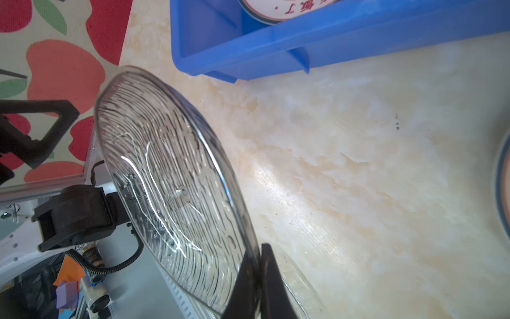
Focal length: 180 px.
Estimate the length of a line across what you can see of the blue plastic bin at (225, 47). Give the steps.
Real size ≈ 22.8 cm
Edge pixels: (171, 41), (446, 41)
Size in pixels = 446 - 171 = 275 px
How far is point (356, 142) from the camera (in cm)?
18.1
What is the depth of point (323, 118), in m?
0.195
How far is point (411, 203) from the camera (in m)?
0.162
